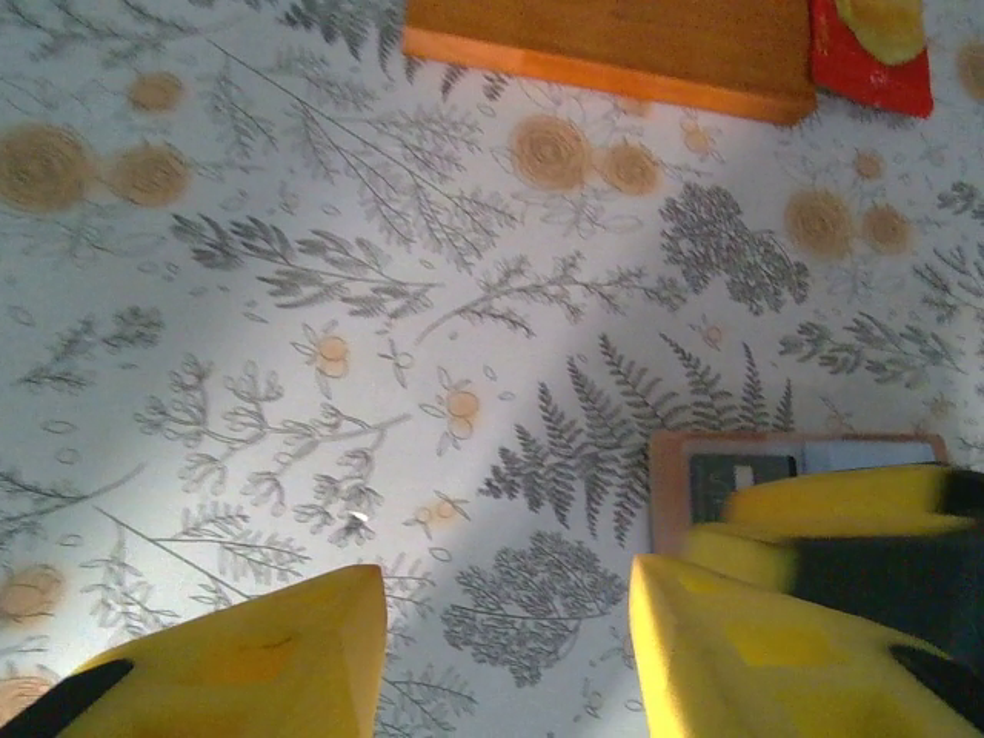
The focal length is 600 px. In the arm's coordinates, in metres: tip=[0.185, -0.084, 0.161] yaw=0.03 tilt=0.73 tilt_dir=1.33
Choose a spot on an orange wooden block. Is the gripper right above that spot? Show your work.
Orange wooden block: at (732, 57)
Where the gripper would land: (418, 547)
Error right in the image ≈ 0.150 m
Error up in the image ≈ 0.235 m
Image right, in the arm's axes = (cos(yaw), sin(yaw)) = (cos(0.03), sin(0.03)) = (1.000, 0.030)
Image up, in the arm's axes = (-sin(yaw), cos(yaw)) = (-0.030, 1.000)
Move = error right × image right + error up × image up = 0.150 × (1.000, 0.030) + 0.235 × (-0.030, 1.000) = (0.143, 0.239) m
Goal = tip + move = (0.185, -0.084) + (0.143, 0.239) = (0.328, 0.155) m
Length of the move = √(0.143² + 0.239²) = 0.279 m
Lined up (within 0.02 m)? 0.279 ≥ 0.02, so no
